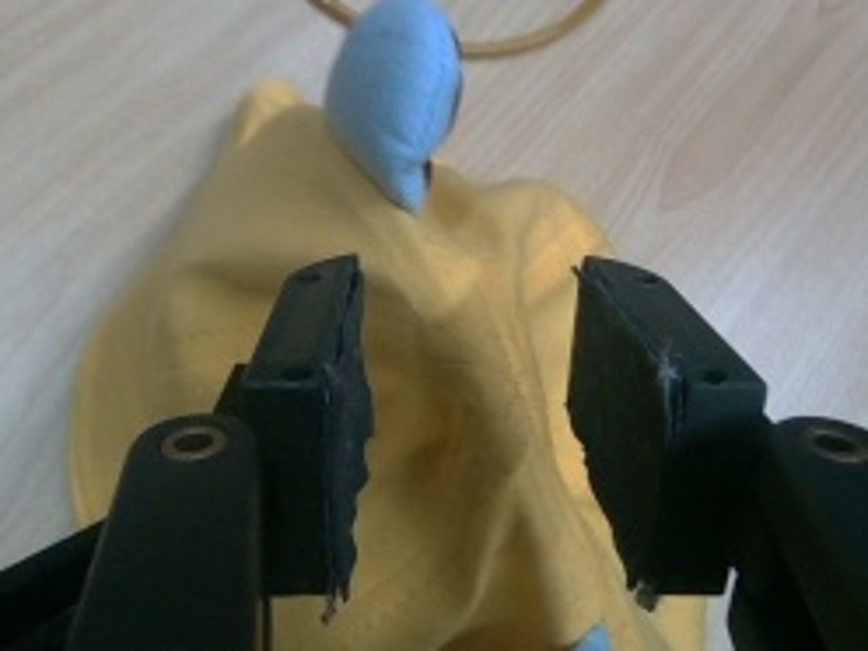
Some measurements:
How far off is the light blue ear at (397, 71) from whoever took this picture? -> Its depth is about 123 millimetres.
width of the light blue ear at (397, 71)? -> 21 millimetres wide.
